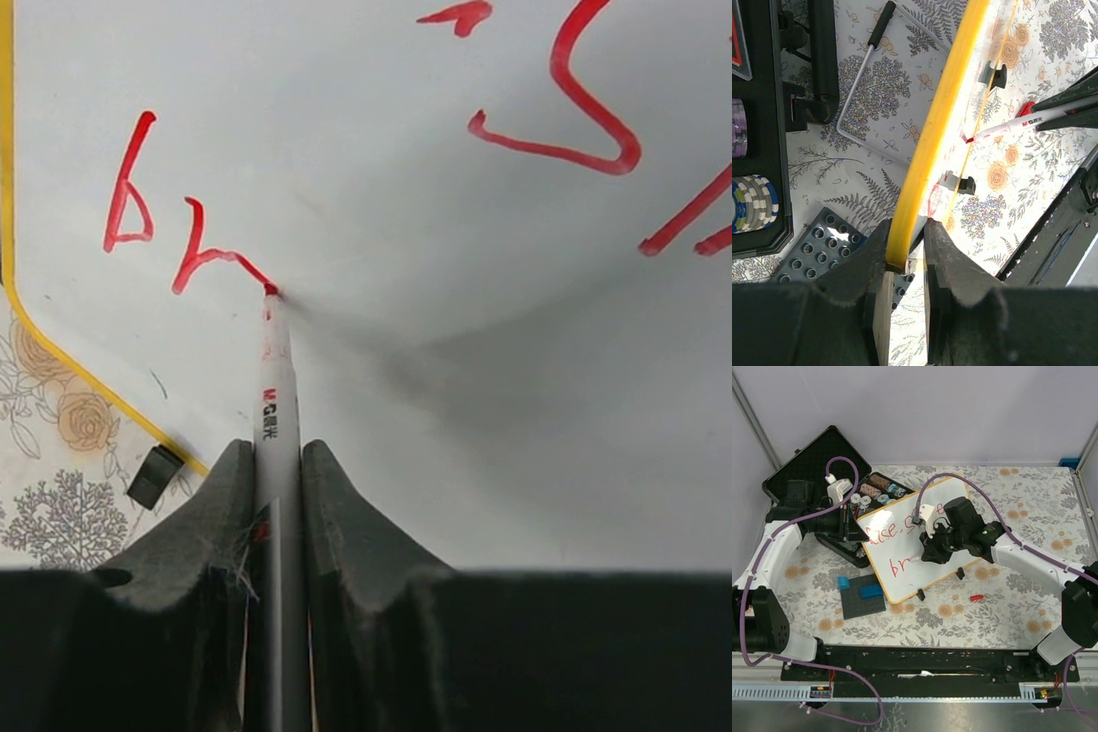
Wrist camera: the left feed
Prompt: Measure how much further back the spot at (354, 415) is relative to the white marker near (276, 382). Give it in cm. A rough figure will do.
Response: about 5cm

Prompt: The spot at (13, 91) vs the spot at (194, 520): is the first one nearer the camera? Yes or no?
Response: no

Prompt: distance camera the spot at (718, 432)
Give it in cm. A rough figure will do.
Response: about 15cm

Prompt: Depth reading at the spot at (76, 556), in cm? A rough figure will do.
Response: about 29cm

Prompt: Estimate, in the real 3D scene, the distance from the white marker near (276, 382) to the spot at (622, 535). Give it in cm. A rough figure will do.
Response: about 10cm

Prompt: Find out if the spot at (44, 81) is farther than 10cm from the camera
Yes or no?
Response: yes

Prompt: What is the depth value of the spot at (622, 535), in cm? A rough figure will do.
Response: about 18cm

